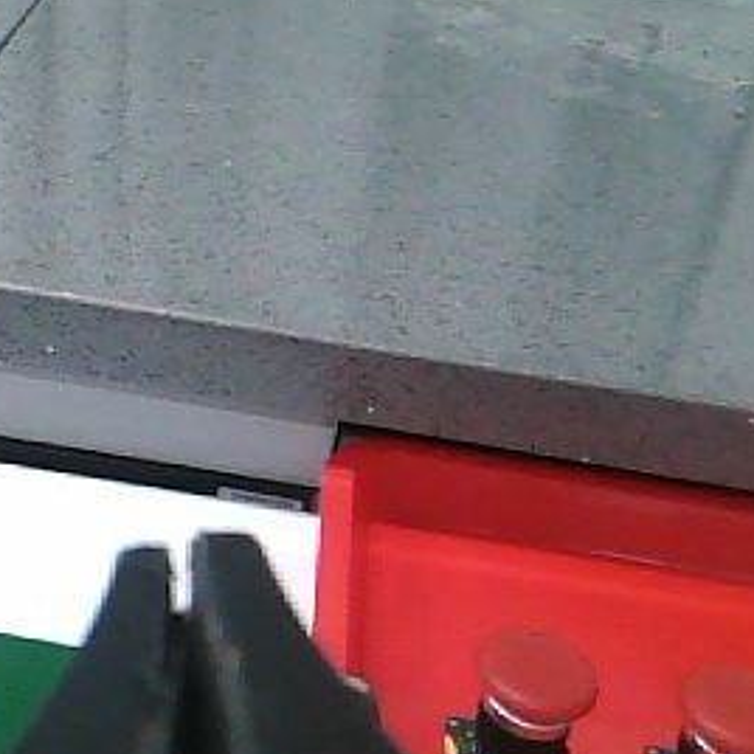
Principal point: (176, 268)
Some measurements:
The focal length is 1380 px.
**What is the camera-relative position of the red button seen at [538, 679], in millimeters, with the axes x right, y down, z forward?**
115, 131, 443

